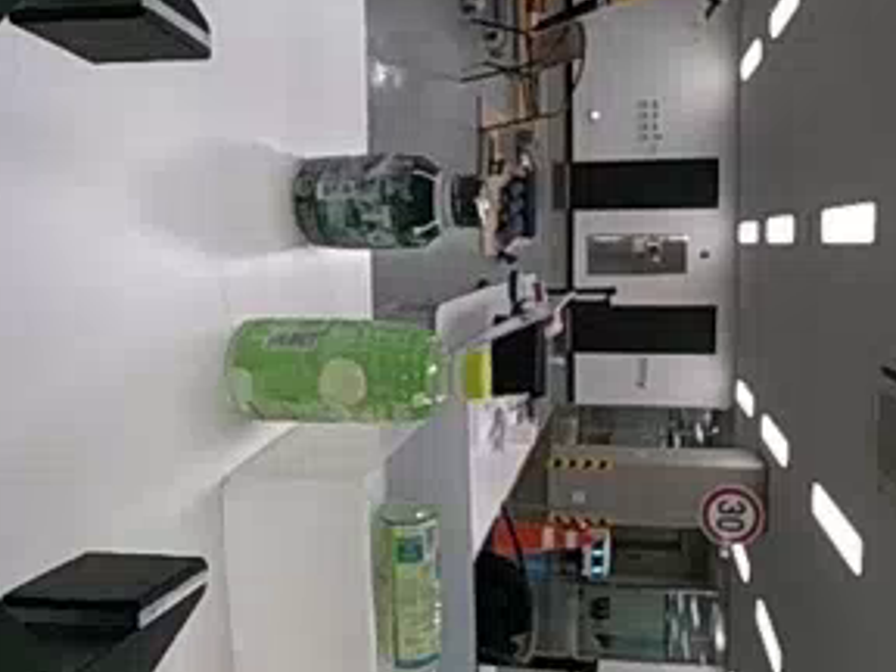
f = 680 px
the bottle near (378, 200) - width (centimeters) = 7
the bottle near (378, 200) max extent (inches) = 5
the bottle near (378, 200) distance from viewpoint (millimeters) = 442
